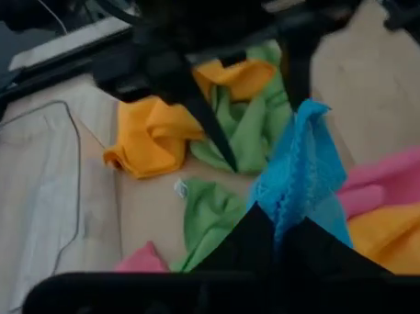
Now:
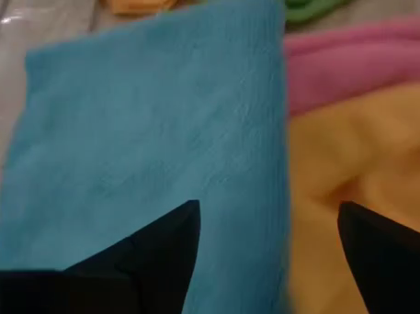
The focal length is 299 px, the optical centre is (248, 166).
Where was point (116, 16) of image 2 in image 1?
[138, 179]
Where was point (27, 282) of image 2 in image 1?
on the gripper
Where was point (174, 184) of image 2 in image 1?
hidden
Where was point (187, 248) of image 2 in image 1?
on the gripper
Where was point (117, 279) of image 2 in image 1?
on the gripper
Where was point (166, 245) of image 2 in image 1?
on the gripper
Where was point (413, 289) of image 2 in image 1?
on the gripper
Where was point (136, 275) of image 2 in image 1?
on the gripper
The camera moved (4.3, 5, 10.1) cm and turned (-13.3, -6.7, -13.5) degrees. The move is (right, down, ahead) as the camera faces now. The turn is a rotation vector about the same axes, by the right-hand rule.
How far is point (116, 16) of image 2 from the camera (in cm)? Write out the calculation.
Match in image 1: (138, 179)
Lens distortion: small
With the camera's turn undone = (138, 179) rotated by (13.3, 6.7, 13.5) degrees = (182, 88)
Disparity in y = 88 - 16 = 72 px
Pixels from centre = 88 - 166 = -78 px
Depth = (focal length * move down - pixels from centre * move ahead) / disparity = (299 * 5 - (-78) * 10.1) / 72 = (1495 - (-787.8)) / 72 = 2282.8 / 72 = 31.7 cm
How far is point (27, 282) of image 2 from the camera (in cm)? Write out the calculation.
Match in image 1: it moves with the camera, so can't triangulate
Depth ~ 3.4 cm
